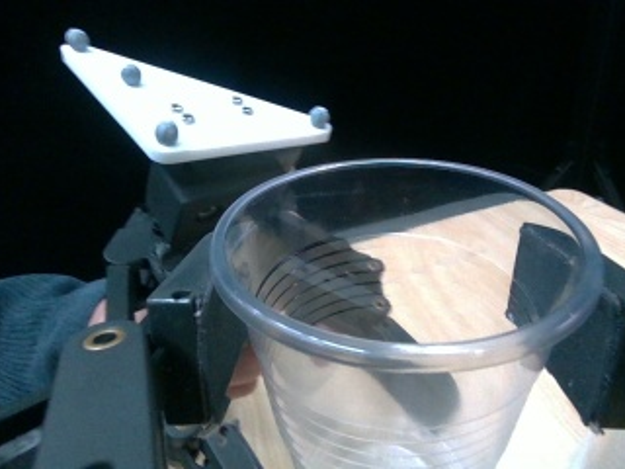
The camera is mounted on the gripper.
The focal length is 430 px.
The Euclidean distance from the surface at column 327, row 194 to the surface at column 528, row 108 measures 1188 mm.
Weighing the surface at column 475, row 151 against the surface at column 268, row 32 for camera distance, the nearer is the surface at column 268, row 32.
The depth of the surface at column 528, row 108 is 1100 mm.
